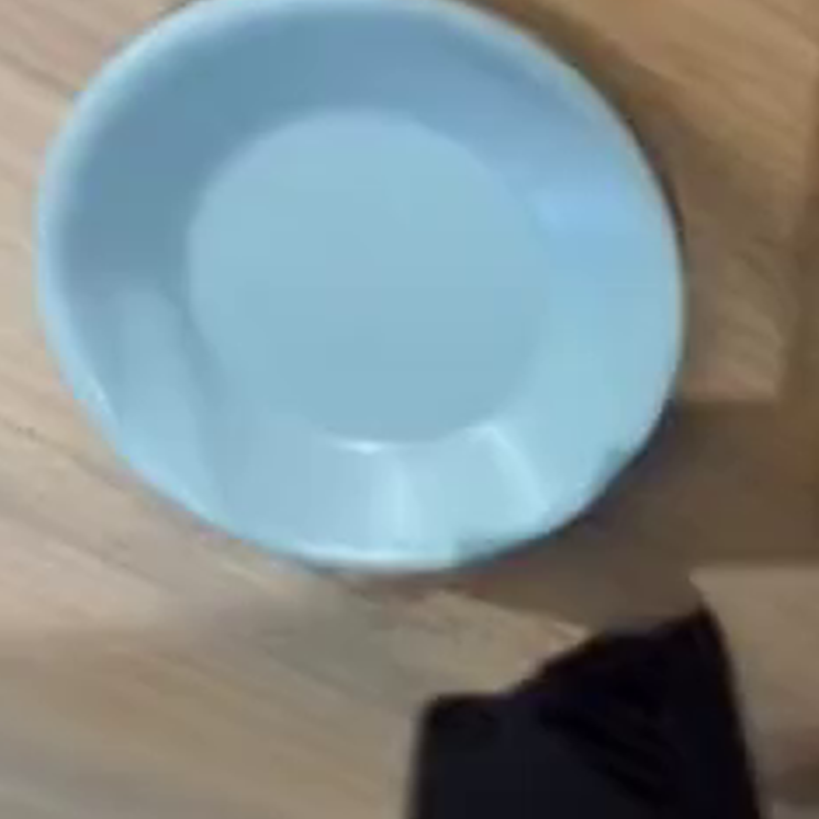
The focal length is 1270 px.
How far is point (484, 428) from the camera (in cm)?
17.6
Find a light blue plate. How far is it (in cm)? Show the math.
Location: (362, 267)
Edges: (40, 273), (680, 273)
Apparent size = 680 − 40 = 640 px
Physical size ≈ 7.7 cm
Distance = focal length × physical size / apparent size = 1270 × 7.7 / 640 = 15.3 cm
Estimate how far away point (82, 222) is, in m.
0.151
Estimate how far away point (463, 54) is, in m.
0.142
